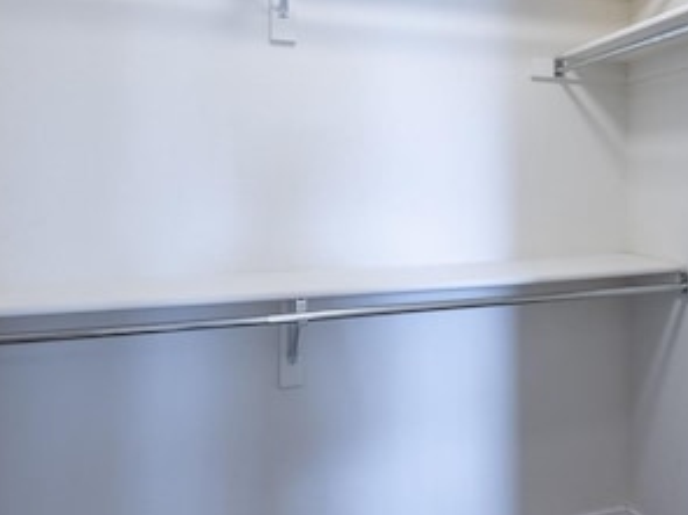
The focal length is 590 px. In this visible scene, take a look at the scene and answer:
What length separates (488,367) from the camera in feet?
6.09

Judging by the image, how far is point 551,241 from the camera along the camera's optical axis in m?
1.86

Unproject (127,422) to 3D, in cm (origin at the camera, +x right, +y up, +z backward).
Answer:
(-53, -41, -168)

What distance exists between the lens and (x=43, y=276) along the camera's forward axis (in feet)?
5.25

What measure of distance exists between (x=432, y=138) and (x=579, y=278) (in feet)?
1.95

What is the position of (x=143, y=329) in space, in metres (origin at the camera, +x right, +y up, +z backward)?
(-0.40, -0.14, -1.34)

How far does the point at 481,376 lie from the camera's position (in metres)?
1.86

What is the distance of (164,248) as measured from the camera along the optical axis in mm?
1643

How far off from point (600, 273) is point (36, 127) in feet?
4.91

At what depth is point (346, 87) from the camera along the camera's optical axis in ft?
5.46

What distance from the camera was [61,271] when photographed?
5.27 feet

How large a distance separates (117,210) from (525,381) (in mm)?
1301

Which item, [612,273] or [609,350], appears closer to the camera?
[612,273]

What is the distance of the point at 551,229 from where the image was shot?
1.86 m

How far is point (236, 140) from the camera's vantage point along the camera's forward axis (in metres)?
1.64

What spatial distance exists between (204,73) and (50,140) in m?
0.40

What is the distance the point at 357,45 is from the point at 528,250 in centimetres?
84

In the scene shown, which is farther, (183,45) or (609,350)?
(609,350)

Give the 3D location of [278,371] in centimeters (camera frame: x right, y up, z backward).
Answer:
(-16, -30, -173)

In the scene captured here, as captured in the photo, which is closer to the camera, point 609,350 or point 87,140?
point 87,140

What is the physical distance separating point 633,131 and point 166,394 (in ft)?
5.35
